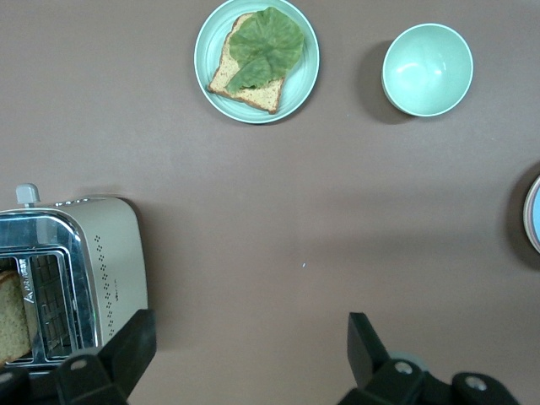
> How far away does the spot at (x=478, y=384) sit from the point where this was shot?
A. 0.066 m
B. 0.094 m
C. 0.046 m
B
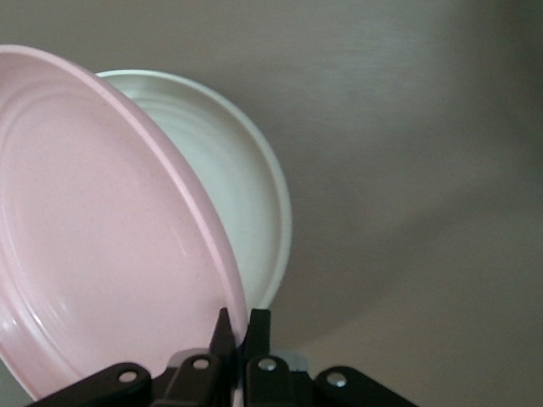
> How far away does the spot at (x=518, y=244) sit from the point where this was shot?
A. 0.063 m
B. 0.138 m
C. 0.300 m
C
